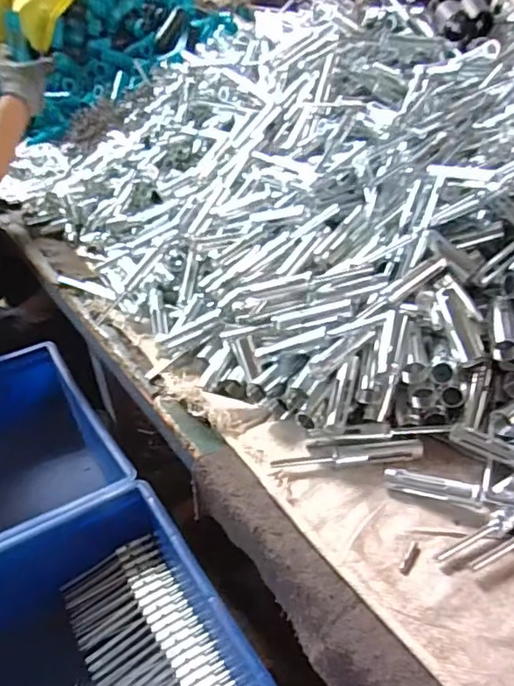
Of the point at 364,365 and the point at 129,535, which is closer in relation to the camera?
the point at 364,365

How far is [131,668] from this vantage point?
60.5 cm

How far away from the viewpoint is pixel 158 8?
1.517 meters

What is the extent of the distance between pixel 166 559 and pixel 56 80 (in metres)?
1.349

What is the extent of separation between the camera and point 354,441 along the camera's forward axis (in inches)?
19.98

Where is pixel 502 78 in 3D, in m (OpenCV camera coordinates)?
(0.263, -0.280, 0.668)

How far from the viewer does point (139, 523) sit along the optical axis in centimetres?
72.4

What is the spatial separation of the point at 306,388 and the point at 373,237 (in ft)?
0.639

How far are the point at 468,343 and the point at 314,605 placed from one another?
0.881 feet

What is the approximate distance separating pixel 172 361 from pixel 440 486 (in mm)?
312

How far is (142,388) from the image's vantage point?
614 mm

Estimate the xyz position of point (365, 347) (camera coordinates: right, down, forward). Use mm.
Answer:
(100, 7, 540)

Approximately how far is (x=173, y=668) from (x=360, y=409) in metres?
0.350

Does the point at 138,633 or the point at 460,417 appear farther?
the point at 138,633

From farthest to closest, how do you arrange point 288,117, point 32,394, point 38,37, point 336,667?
point 38,37
point 32,394
point 288,117
point 336,667

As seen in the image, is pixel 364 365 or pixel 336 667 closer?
pixel 336 667

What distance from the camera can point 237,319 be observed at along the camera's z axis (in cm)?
60.0

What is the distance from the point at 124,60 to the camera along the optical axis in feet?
4.854

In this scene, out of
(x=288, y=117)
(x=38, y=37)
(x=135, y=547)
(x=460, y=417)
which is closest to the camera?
(x=460, y=417)

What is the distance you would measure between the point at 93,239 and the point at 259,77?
34.6 cm

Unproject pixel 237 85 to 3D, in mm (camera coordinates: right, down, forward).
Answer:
(-30, -365, 872)

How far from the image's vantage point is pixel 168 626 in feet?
2.064

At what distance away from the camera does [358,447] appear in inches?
19.76
